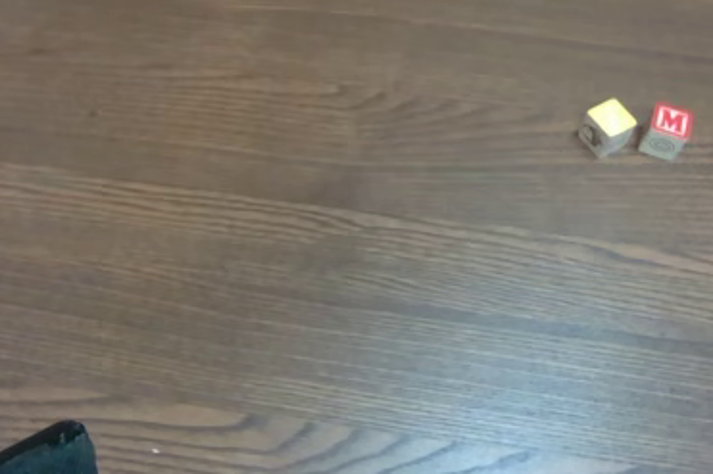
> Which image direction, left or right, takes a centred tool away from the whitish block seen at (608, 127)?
left
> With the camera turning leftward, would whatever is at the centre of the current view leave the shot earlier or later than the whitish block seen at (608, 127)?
later
